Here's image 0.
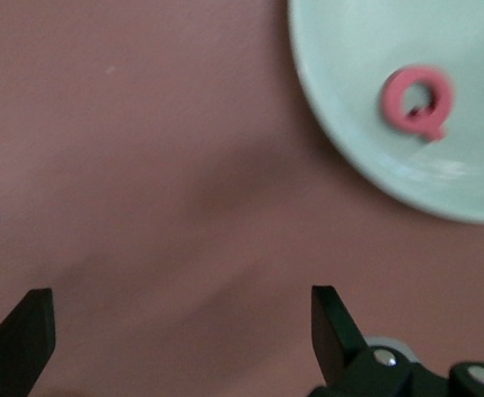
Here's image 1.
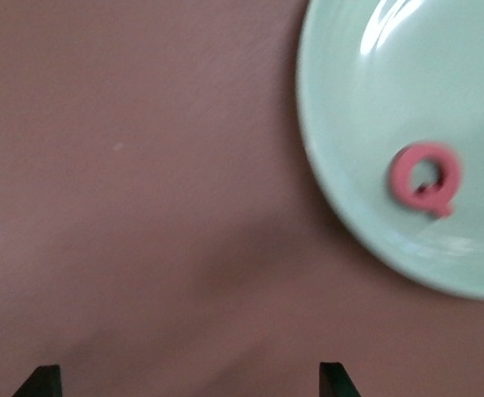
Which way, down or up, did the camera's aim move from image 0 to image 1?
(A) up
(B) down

A

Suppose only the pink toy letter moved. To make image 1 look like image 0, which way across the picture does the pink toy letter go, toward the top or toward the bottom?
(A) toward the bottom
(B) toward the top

B

